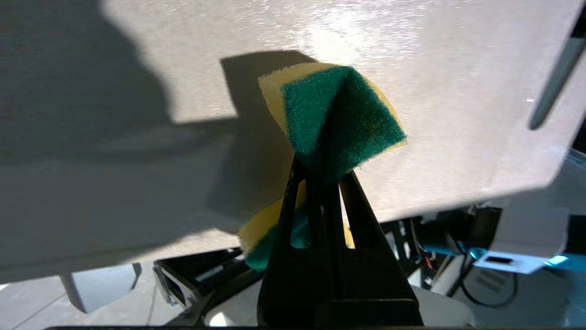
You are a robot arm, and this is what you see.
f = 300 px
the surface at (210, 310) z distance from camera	0.384 m
